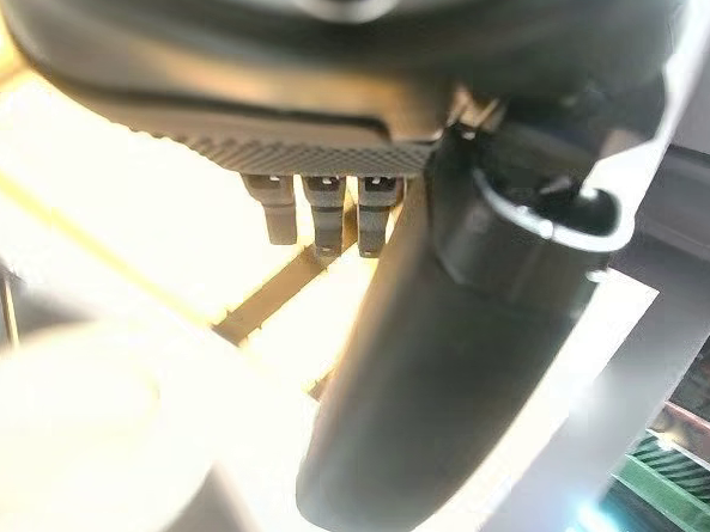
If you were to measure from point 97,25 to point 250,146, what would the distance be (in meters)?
0.027

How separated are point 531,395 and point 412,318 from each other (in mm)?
28

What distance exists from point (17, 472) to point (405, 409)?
266 mm

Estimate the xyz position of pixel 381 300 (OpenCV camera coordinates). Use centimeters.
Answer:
(0.5, 0.7, 7.0)

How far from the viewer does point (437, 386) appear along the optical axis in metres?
0.068

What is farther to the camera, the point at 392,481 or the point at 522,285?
the point at 392,481

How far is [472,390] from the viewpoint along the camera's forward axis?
0.066 m

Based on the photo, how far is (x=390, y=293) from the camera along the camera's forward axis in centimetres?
6.8

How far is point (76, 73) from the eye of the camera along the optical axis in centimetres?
4.9

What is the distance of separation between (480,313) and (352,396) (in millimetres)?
36

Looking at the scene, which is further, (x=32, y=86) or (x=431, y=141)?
(x=32, y=86)

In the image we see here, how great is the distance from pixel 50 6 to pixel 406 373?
72 mm

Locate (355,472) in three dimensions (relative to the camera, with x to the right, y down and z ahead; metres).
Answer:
(0.000, 0.051, 0.088)

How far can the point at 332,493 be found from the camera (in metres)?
0.093

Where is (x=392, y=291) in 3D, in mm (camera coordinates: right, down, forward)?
(7, 5, 67)

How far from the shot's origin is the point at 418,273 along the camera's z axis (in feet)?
0.204

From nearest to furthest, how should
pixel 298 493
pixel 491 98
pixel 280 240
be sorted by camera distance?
pixel 491 98 < pixel 298 493 < pixel 280 240

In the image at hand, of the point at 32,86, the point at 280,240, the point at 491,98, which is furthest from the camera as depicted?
the point at 32,86

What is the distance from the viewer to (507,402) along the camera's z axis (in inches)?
2.61

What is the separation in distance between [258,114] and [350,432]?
0.069 meters

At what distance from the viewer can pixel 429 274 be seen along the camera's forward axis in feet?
0.200

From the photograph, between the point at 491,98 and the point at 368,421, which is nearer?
the point at 491,98

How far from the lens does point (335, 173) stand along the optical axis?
0.268 feet
